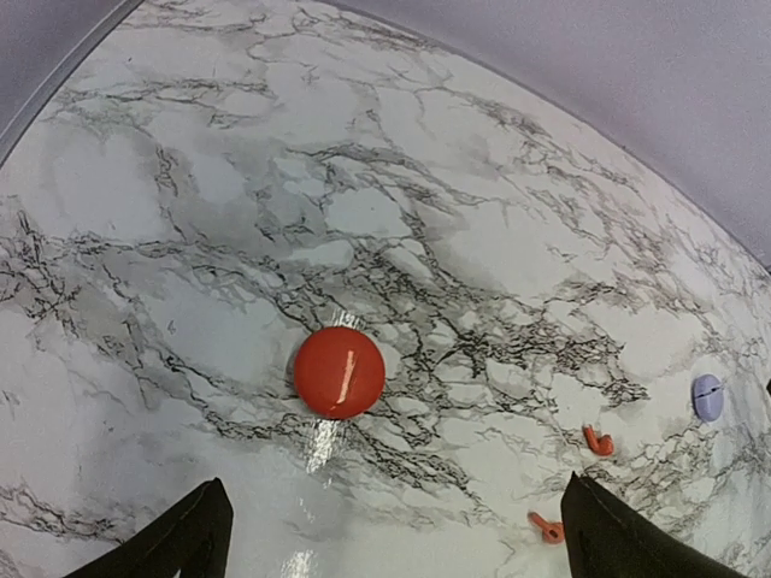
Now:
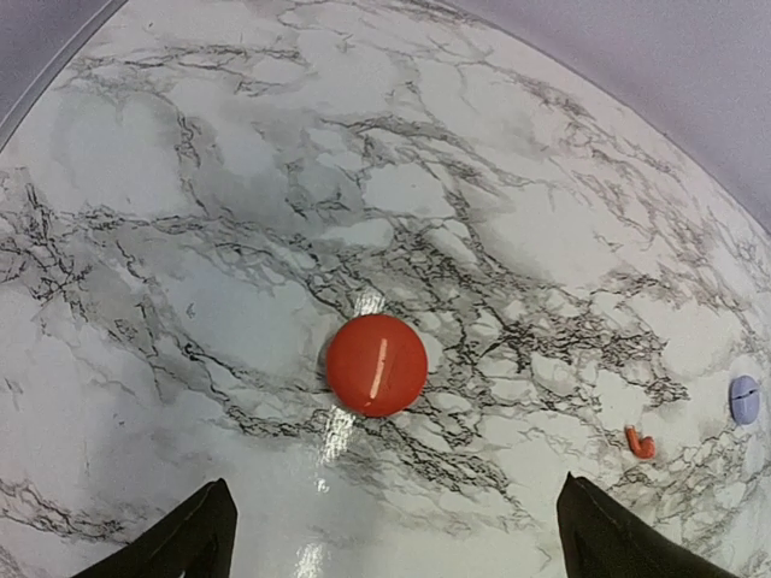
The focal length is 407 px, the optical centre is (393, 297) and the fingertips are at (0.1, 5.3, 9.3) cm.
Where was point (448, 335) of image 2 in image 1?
[405, 345]
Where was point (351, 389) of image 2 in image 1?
[317, 395]
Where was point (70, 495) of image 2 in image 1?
[64, 497]
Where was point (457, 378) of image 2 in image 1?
[414, 384]
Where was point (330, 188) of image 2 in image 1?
[296, 213]
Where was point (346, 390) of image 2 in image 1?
[312, 396]
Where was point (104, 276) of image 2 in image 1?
[92, 296]
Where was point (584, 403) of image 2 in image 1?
[540, 405]
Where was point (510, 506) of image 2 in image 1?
[471, 501]
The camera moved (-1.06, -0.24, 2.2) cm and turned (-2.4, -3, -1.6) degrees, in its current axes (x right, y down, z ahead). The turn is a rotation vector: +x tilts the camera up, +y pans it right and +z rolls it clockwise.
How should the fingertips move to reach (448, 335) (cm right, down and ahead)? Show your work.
Same point in image 1: (405, 345)
Lens distortion: small
With the camera's turn undone = (405, 345) rotated by (2.4, 3, 1.6) degrees = (425, 329)
Parallax in x = 425 - 448 = -23 px
Pixels from centre = 425 - 393 = 32 px
Depth = (focal length · move right - pixels from centre · move ahead) / parallax = (407 · (-1.06) - 32 · 2.2) / (-23) = (-431.42 - 70.4) / (-23) = -501.82 / (-23) = 21.8 cm
Right of the camera = (x - centre x) · depth / focal length = (448 - 393) · 21.8 / 407 = 2.9 cm
Down from the camera = (y - centre y) · depth / focal length = (335 - 297) · 21.8 / 407 = 2.0 cm
From the fingertips = (right, down, depth) - fingertips = (2.9, 2.0, 21.8) - (0.1, 5.3, 9.3) = (2.8, -3.3, 12.5) cm
Would closing now pinch that exact spot? no
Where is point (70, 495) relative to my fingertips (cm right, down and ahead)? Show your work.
Same point in image 1: (64, 497)
Lens distortion: noticeable, but triangulation still works here
With the camera's turn undone = (64, 497) rotated by (2.4, 3, 1.6) degrees = (99, 461)
Parallax in y = 461 - 495 = -34 px
Pixels from centre = 461 - 297 = 164 px
Depth = (focal length · move down - pixels from centre · move ahead) / parallax = (407 · (-0.24) - 164 · 2.2) / (-34) = (-97.68 - 360.8) / (-34) = -458.48 / (-34) = 13.5 cm
Right of the camera ≈ -15.3 cm
Down from the camera ≈ 9.4 cm
From the fingertips = (right, down, depth) - fingertips = (-15.3, 9.4, 13.5) - (0.1, 5.3, 9.3) = (-15.4, 4.1, 4.2) cm
Would closing now pinch that exact spot? no
